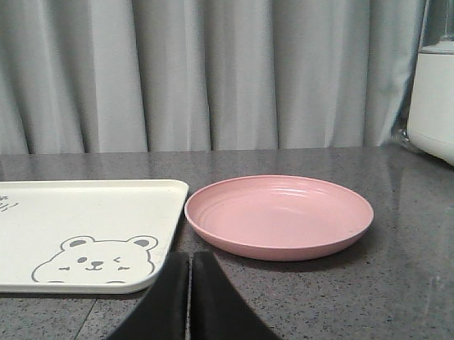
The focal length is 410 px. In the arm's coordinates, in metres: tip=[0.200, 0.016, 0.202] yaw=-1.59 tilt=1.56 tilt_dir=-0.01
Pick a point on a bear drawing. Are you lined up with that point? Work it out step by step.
Bear drawing: at (87, 259)
Spot straight below the gripper: below the image
Gap right in the image ≈ -0.111 m
Gap up in the image ≈ 0.246 m
Image right, in the arm's axes = (cos(yaw), sin(yaw)) = (cos(-1.59), sin(-1.59)) = (-0.019, -1.000)
Image up, in the arm's axes = (-sin(yaw), cos(yaw)) = (1.000, -0.019)
Move = gap right × image right + gap up × image up = -0.111 × (-0.019, -1.000) + 0.246 × (1.000, -0.019) = (0.248, 0.106) m
Target = tip + move = (0.200, 0.016) + (0.248, 0.106) = (0.448, 0.122) m
Length of the move = √(0.248² + 0.106²) = 0.270 m
Lined up (within 0.02 m)? 0.270 ≥ 0.02, so no
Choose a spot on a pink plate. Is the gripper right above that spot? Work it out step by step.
Pink plate: at (282, 218)
Spot straight below the gripper: below the image
Gap right in the image ≈ 0.097 m
Gap up in the image ≈ 0.314 m
Image right, in the arm's axes = (cos(yaw), sin(yaw)) = (cos(-1.59), sin(-1.59)) = (-0.019, -1.000)
Image up, in the arm's axes = (-sin(yaw), cos(yaw)) = (1.000, -0.019)
Move = gap right × image right + gap up × image up = 0.097 × (-0.019, -1.000) + 0.314 × (1.000, -0.019) = (0.312, -0.103) m
Target = tip + move = (0.200, 0.016) + (0.312, -0.103) = (0.512, -0.087) m
Length of the move = √(0.312² + (-0.103)²) = 0.329 m
Lined up (within 0.02 m)? 0.329 ≥ 0.02, so no
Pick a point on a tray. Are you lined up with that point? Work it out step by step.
Tray: at (29, 236)
Spot straight below the gripper: below the image
Gap right in the image ≈ -0.191 m
Gap up in the image ≈ 0.305 m
Image right, in the arm's axes = (cos(yaw), sin(yaw)) = (cos(-1.59), sin(-1.59)) = (-0.019, -1.000)
Image up, in the arm's axes = (-sin(yaw), cos(yaw)) = (1.000, -0.019)
Move = gap right × image right + gap up × image up = -0.191 × (-0.019, -1.000) + 0.305 × (1.000, -0.019) = (0.309, 0.185) m
Target = tip + move = (0.200, 0.016) + (0.309, 0.185) = (0.509, 0.201) m
Length of the move = √(0.309² + 0.185²) = 0.360 m
Lined up (within 0.02 m)? 0.360 ≥ 0.02, so no
